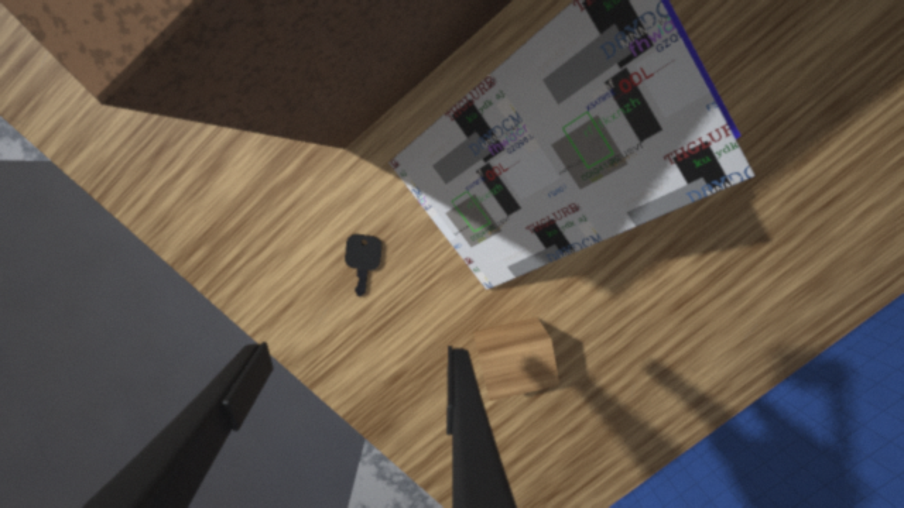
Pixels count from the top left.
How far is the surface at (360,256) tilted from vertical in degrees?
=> 90°
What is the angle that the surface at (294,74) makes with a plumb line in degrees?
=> 0°
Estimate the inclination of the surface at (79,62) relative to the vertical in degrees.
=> 90°
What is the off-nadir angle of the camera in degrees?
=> 13°
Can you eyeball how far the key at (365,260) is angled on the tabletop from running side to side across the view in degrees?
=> 82°
